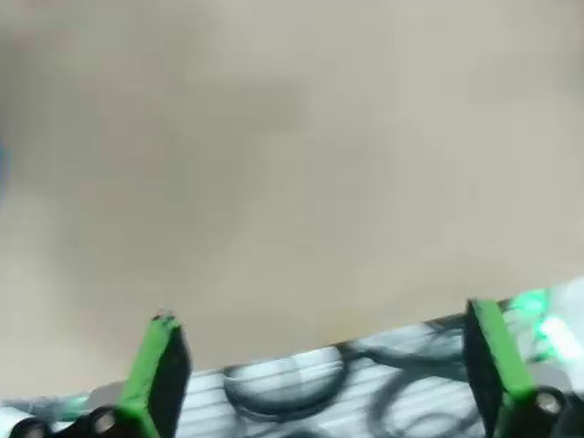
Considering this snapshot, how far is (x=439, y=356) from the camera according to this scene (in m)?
0.637

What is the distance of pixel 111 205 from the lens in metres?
0.305

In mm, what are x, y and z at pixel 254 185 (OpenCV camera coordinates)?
(-25, -22, 318)

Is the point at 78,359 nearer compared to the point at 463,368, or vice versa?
the point at 78,359

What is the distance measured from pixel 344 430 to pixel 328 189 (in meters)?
0.504

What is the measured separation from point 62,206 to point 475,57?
29.0cm

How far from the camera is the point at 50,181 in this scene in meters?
0.287

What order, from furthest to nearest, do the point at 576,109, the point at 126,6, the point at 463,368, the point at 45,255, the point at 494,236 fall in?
the point at 463,368 → the point at 494,236 → the point at 576,109 → the point at 45,255 → the point at 126,6

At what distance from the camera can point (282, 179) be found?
1.050 feet

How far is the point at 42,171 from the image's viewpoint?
283 millimetres

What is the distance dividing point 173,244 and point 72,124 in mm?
105

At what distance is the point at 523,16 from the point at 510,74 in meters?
0.043

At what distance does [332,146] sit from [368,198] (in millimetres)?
50

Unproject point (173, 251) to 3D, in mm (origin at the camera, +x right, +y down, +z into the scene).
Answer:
(-81, 22, 330)

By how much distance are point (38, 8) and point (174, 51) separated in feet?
0.283

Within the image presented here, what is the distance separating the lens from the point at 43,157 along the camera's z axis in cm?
27.9

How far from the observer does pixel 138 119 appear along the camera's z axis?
0.282 metres

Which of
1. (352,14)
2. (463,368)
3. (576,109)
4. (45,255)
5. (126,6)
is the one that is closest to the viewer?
(126,6)

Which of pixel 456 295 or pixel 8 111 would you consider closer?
pixel 8 111

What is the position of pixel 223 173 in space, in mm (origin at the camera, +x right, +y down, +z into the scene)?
(-44, -29, 309)

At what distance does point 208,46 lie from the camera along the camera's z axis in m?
0.269

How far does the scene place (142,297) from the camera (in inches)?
13.48
